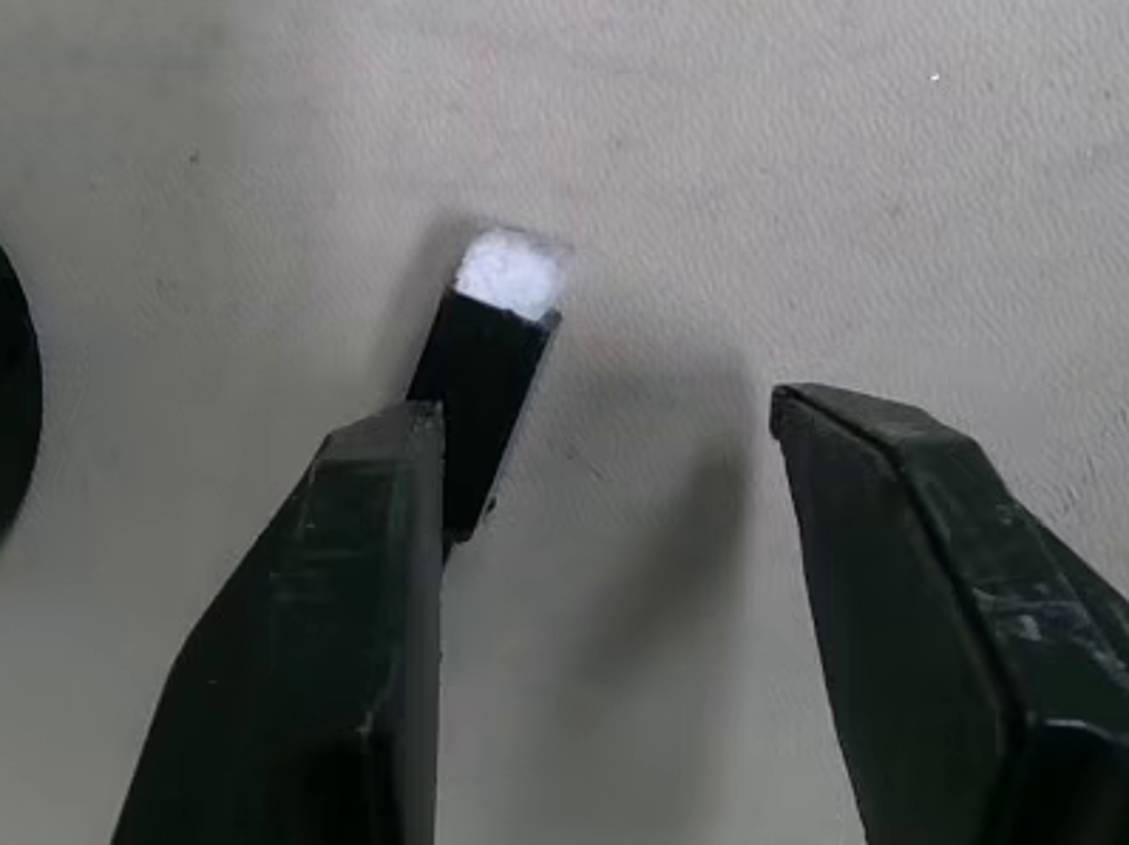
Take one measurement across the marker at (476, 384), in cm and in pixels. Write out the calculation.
Real span ~ 1.1 cm
Edge pixels: (419, 363), (525, 403)
Span in the image = sqrt((525 - 419)**2 + (403 - 363)**2) = 113 px
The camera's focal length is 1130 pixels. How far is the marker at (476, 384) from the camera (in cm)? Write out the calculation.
Depth = focal length * real span / span in the image = 1130 * 1.1 / 113 = 11.0 cm
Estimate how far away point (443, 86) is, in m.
0.117
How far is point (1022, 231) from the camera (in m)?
0.111
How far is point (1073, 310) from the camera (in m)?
0.112
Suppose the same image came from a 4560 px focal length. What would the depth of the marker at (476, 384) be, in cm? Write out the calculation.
Depth = focal length * real span / span in the image = 4560 * 1.1 / 113 = 44.4 cm
